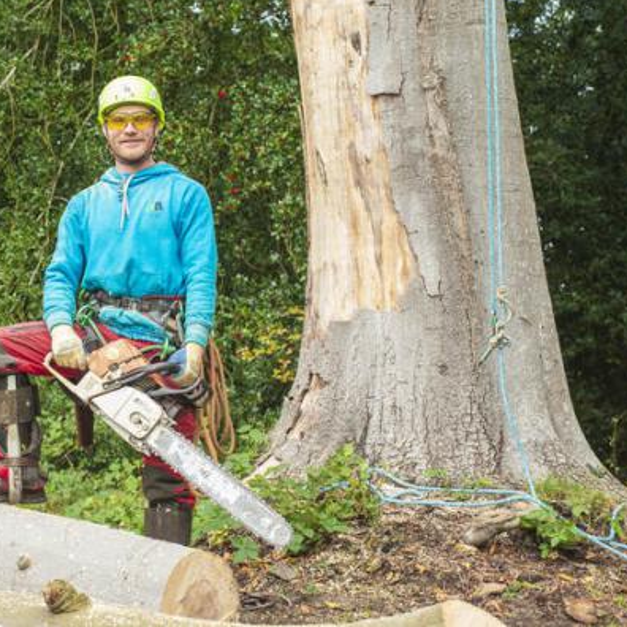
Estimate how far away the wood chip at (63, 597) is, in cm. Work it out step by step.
Opposite edges: (42, 598), (89, 598)
Actual size: about 11.9 cm
Size in pixels = 89 - 42 = 47 px
Focal length: about 1290 px
Distance = focal length * actual size / size in pixels = 1290 * 11.9 / 47 = 326.6 cm
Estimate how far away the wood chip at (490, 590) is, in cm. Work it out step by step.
Opposite edges: (470, 594), (507, 586)
Actual size: about 13.2 cm
Size in pixels = sqrt((507 - 470)^2 + (594 - 586)^2) = 38 px
Distance = focal length * actual size / size in pixels = 1290 * 13.2 / 38 = 448.1 cm
